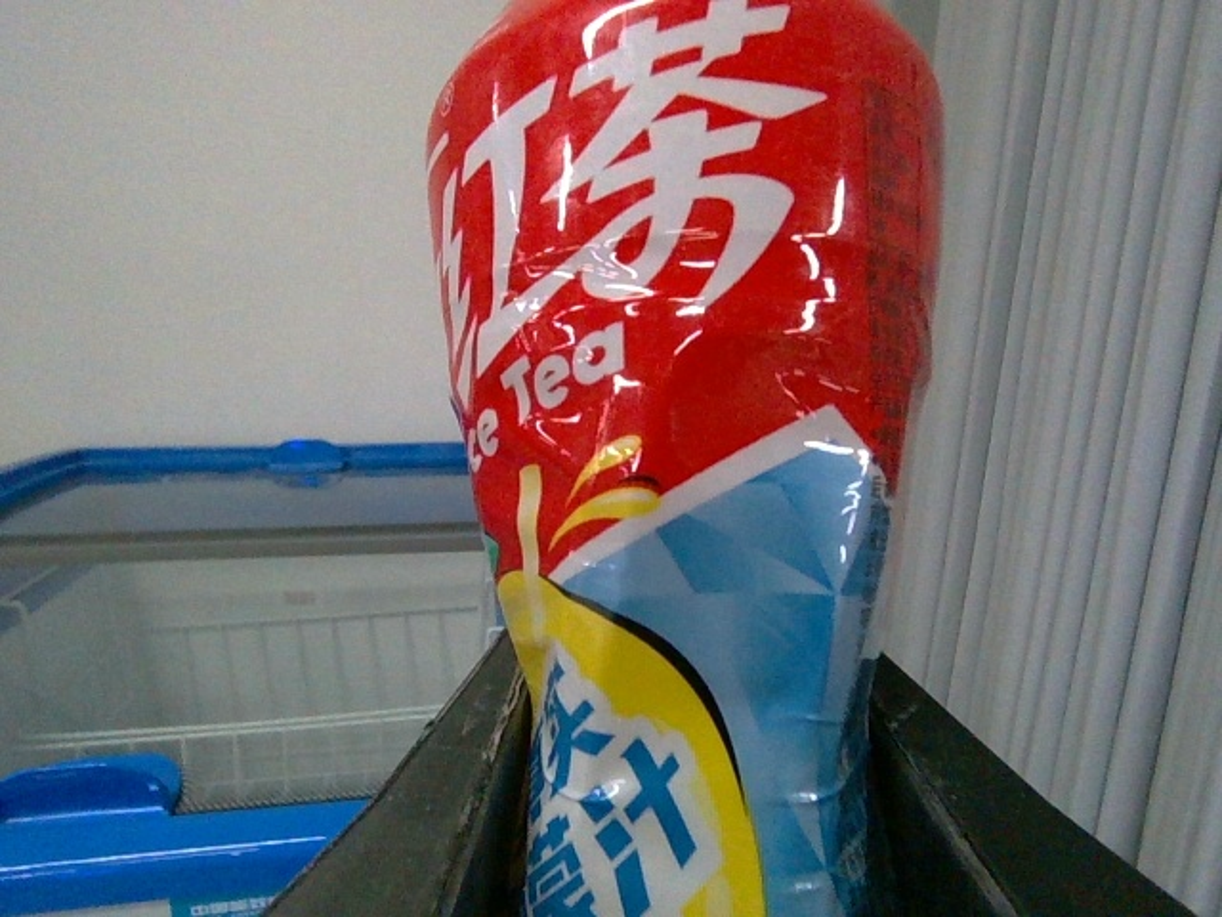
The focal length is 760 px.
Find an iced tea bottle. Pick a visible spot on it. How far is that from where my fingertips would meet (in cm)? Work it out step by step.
Where the fingertips would meet: pixel (671, 638), depth ≈ 10.0 cm
Iced tea bottle: pixel (697, 383), depth ≈ 6.6 cm
Forward = object depth − fingertip depth = 6.6 − 10.0 = -3.4 cm
Right of the fingertips ≈ 0.0 cm
Down from the fingertips ≈ -3.0 cm
Total distance = √(forward² + right² + down²) = √((-3.4)² + 0.0² + (-3.0)²) = 4.5 cm
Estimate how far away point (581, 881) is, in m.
0.067
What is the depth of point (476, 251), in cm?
7.8
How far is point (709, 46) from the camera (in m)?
0.070
